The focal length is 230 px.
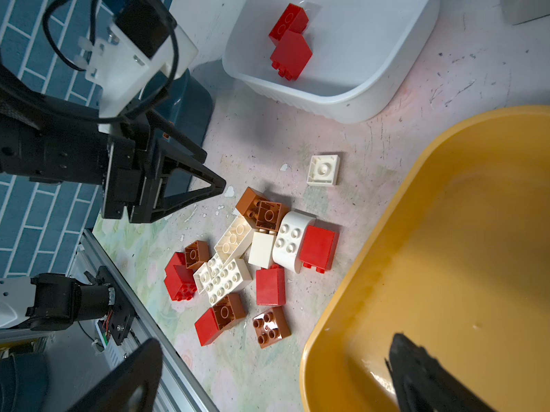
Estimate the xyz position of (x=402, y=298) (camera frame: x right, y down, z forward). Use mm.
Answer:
(112, 77, 204)

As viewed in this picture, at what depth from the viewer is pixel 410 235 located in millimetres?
208

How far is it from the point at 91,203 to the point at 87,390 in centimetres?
44.9

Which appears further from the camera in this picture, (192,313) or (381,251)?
(192,313)

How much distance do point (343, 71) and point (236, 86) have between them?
7.75 inches

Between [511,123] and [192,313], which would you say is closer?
[511,123]

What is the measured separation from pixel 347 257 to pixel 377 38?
0.236 metres

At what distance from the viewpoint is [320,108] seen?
24.6cm

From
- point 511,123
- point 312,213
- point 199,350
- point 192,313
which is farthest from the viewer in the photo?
point 192,313

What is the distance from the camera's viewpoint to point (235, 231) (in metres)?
0.322

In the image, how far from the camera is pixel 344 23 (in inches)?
12.01

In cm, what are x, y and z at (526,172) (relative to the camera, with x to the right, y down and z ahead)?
(18.3, -2.3, 17.3)

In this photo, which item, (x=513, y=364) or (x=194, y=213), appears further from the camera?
(x=194, y=213)

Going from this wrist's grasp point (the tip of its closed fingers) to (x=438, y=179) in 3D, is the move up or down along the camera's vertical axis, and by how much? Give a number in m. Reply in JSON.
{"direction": "up", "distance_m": 0.074}

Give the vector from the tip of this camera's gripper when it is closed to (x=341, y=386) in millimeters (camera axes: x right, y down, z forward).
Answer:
(61, 94, 106)

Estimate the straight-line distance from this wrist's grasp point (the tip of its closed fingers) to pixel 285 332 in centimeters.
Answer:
17.5

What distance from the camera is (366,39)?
0.925 feet

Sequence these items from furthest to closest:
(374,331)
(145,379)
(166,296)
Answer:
(166,296)
(374,331)
(145,379)

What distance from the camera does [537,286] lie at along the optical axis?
0.532 feet

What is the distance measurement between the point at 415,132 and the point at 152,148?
0.787 ft

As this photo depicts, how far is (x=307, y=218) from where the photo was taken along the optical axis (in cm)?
26.2

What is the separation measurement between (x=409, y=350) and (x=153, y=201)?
188 mm

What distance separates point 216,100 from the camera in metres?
0.434

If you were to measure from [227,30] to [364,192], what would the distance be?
0.422 metres

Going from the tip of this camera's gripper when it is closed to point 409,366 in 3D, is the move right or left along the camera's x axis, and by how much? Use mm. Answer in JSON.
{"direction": "right", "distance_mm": 48}

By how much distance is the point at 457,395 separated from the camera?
0.063 m

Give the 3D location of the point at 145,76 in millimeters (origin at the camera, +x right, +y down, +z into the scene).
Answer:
(-94, -88, 169)
